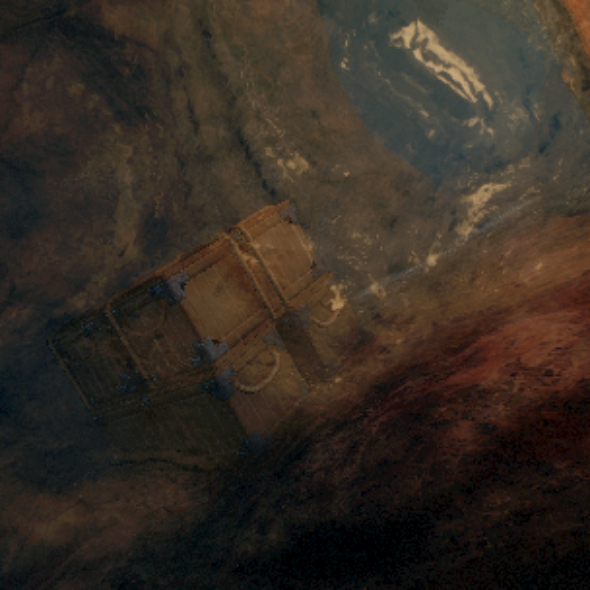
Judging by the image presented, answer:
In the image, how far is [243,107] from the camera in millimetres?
10211

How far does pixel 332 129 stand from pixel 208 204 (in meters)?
2.25

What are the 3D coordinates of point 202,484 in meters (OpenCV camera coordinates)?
(-0.81, 1.65, 5.24)

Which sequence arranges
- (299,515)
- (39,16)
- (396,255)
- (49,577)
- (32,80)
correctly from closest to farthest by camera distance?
1. (299,515)
2. (49,577)
3. (39,16)
4. (32,80)
5. (396,255)

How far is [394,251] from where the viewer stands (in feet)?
32.3

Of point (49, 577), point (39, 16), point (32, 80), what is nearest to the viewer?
point (49, 577)

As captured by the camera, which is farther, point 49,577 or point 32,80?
point 32,80

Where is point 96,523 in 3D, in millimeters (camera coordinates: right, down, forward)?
(-1842, 2127, 5402)

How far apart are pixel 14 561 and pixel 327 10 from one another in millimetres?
12771

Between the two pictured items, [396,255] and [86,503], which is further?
[396,255]

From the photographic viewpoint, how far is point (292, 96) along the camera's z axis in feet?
31.8

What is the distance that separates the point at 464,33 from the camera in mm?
19682

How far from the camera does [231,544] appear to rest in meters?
3.84

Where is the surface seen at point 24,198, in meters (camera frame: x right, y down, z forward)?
(-3.99, -1.41, 8.69)

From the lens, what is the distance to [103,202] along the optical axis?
361 inches

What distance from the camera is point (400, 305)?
748cm

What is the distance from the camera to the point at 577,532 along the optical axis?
8.87ft

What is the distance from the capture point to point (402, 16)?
62.0 ft

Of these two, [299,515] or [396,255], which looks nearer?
[299,515]

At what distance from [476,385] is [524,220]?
180 inches

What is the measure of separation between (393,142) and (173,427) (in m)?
15.4

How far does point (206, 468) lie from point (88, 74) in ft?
19.5

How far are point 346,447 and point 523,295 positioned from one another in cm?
243
